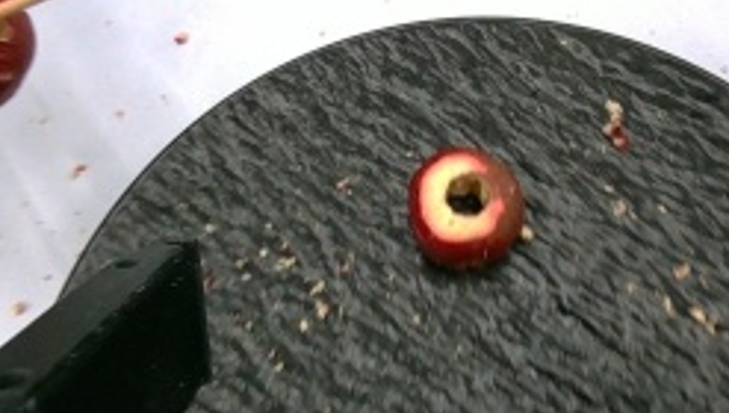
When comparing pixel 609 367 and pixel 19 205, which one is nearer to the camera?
pixel 609 367

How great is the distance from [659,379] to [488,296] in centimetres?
4.5

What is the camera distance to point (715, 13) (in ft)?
0.611

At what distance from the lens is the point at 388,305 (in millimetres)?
164

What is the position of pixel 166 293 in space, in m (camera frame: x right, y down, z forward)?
(-0.023, 0.011, 0.080)

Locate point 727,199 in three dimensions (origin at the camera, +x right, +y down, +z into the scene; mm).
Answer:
(90, -2, 149)

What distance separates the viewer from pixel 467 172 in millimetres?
153

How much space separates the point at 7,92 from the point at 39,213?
7.4 centimetres

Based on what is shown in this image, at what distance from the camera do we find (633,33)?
18.9 centimetres

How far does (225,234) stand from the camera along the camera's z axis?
0.174 m

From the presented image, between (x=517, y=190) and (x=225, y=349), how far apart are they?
83 millimetres

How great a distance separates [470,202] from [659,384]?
0.062 meters

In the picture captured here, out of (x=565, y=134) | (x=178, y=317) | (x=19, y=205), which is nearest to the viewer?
(x=178, y=317)

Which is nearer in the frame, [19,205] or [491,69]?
[491,69]

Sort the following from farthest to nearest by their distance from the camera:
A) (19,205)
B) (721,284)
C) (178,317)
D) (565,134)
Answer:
(19,205), (565,134), (721,284), (178,317)

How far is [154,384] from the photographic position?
0.256 ft

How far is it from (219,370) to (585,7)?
15.2 cm

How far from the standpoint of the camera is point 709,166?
5.99 inches

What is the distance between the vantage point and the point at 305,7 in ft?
0.712

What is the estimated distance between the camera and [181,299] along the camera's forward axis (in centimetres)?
8.4

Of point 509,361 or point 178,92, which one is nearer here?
point 509,361

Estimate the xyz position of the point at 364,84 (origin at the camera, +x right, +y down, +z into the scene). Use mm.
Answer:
(1, -34, 178)

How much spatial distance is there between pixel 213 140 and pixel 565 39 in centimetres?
9.8
